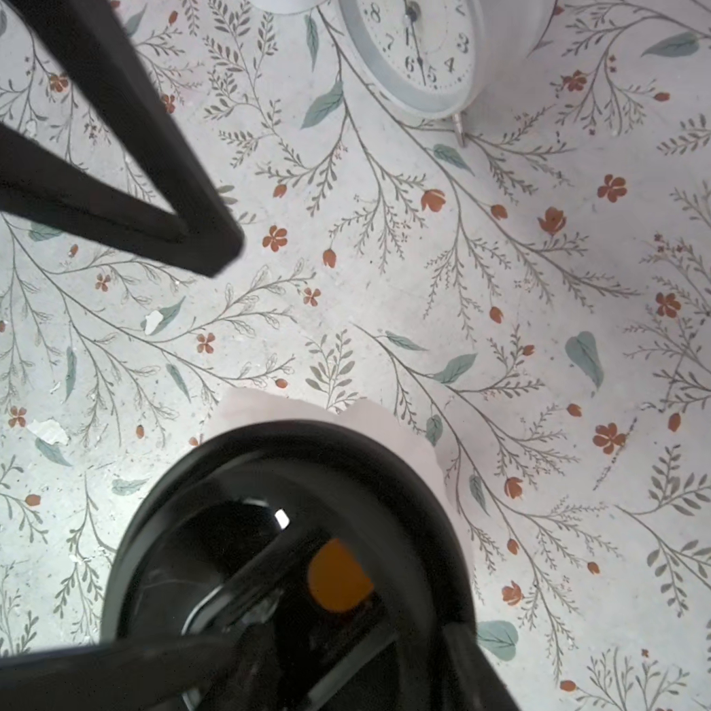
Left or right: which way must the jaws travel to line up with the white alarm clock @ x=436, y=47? Right
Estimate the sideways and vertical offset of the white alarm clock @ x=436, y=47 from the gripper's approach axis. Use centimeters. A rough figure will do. Right: 4 centimeters and up: 14 centimeters
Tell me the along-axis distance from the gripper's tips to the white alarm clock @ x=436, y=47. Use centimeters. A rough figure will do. About 24 centimeters
